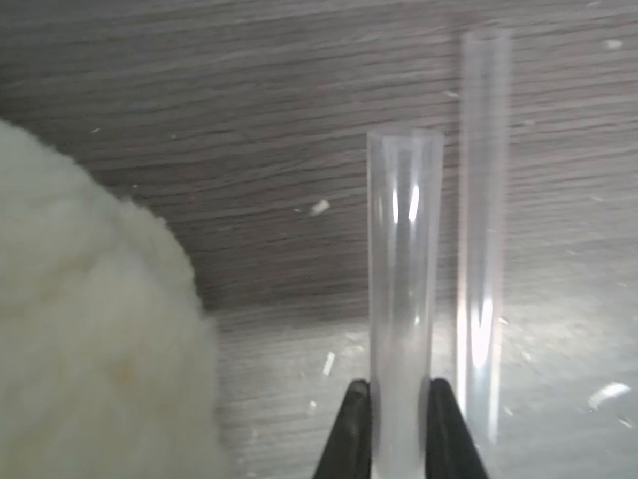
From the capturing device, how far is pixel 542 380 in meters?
0.132

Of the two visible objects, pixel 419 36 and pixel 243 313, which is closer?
pixel 419 36

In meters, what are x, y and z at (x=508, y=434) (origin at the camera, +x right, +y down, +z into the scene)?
(0.076, 0.073, 0.138)

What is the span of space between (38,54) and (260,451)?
156 mm

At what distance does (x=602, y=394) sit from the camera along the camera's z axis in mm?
129

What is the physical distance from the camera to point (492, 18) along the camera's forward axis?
110 millimetres

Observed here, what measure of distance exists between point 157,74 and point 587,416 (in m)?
0.202

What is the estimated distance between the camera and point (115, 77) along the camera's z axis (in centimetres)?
13.6

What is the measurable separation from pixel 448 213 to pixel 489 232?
17 millimetres

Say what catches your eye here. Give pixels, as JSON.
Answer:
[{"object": "open tube", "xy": [405, 234]}]

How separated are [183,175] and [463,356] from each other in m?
0.122

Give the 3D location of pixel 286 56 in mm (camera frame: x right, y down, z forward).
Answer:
(-11, -60, 125)

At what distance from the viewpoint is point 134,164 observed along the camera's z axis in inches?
5.53

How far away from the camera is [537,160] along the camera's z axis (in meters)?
0.117

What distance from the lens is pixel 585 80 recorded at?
108 millimetres

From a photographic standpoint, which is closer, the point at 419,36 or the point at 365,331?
the point at 419,36

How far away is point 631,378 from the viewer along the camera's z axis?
0.126 m
